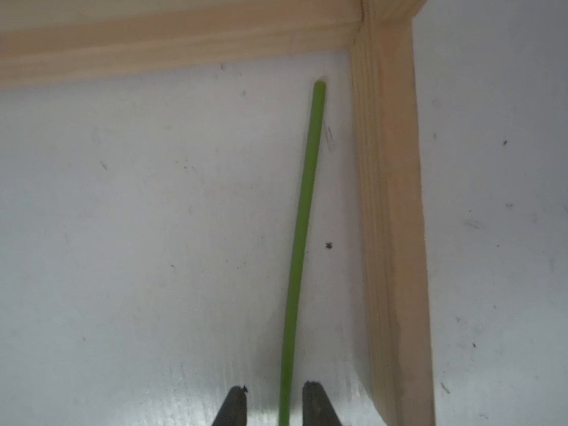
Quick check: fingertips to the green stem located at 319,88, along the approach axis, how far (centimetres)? 5.7 cm
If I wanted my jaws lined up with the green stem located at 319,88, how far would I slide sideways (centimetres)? right 2.3 cm
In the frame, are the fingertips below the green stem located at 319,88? yes
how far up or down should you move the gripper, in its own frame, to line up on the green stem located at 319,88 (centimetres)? up 9.1 cm
